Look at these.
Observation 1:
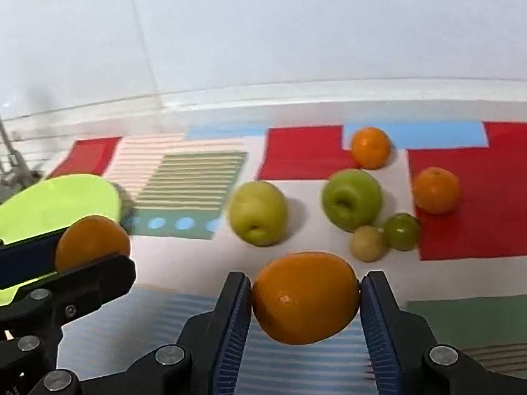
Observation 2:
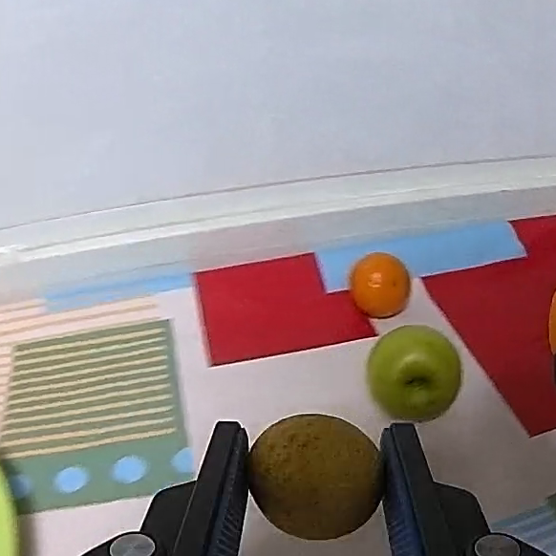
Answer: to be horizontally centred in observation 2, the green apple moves left.
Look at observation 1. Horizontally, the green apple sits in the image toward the right.
